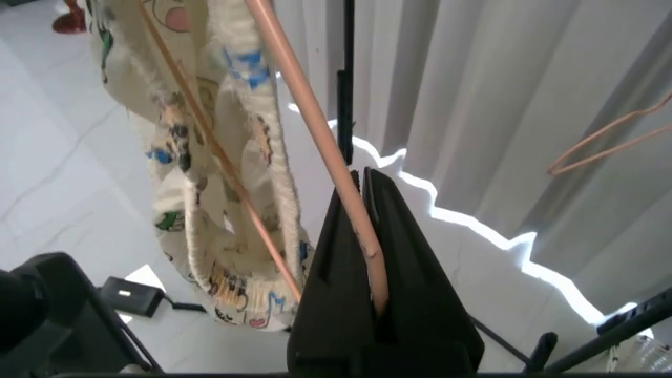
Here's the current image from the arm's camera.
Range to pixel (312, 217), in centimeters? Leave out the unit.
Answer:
139.2
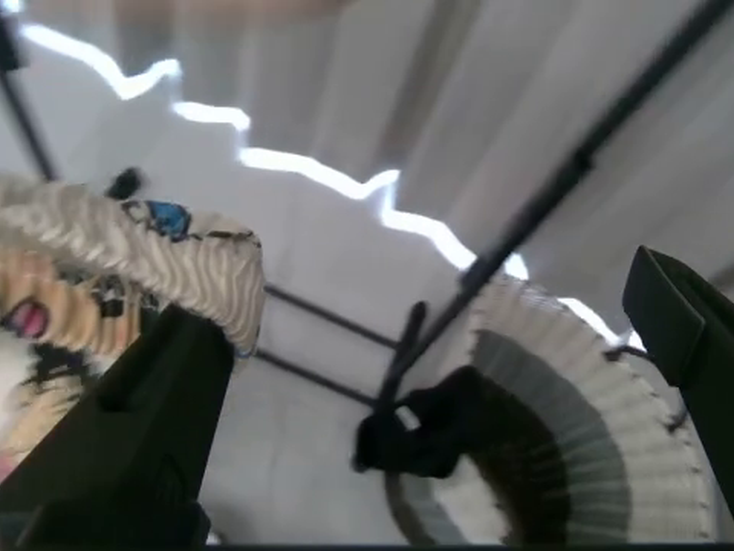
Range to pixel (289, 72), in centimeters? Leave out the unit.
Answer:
107.6
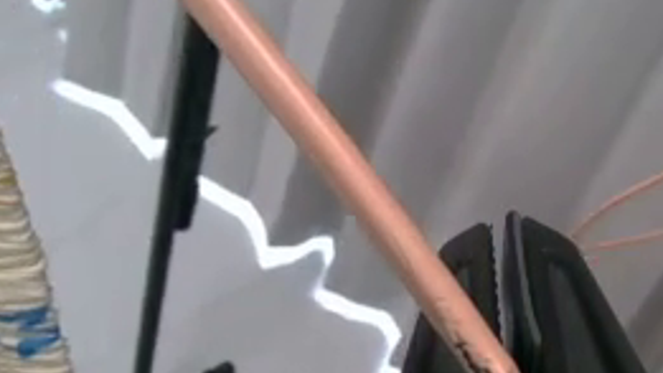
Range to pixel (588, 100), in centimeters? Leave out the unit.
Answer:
107.3
